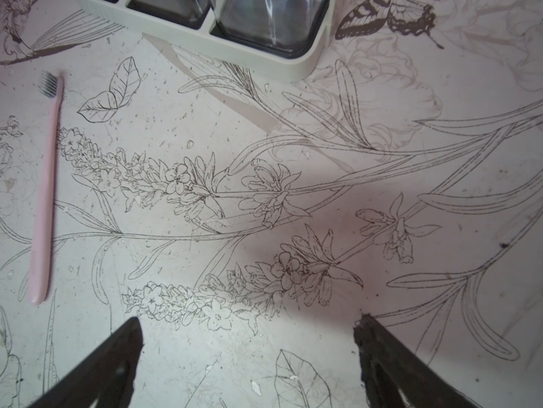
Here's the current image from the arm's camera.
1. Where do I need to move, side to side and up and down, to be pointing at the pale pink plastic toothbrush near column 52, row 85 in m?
Left 0.172 metres and up 0.082 metres.
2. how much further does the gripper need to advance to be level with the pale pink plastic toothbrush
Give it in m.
0.154 metres.
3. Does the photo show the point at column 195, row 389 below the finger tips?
Yes.
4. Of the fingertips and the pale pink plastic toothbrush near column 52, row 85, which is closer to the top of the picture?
The pale pink plastic toothbrush near column 52, row 85.
